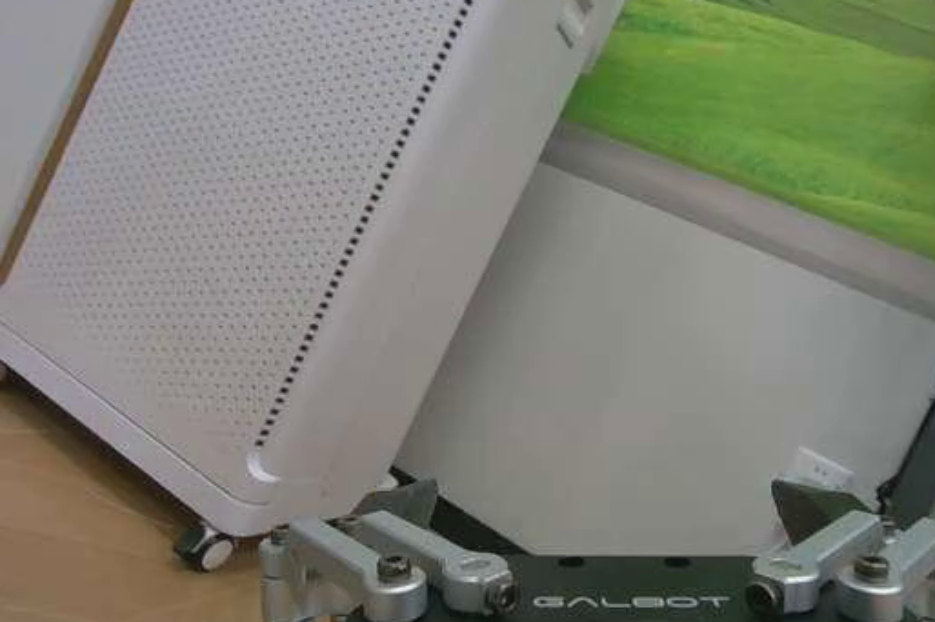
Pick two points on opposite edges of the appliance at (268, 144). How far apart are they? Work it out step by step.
Real span ~ 61.5 cm
Edge pixels: (97, 59), (487, 254)
Span in pixels = sqrt((487 - 97)**2 + (254 - 59)**2) = 436 px
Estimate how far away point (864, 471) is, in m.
1.070
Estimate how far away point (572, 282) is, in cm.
125.5
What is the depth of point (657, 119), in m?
1.237
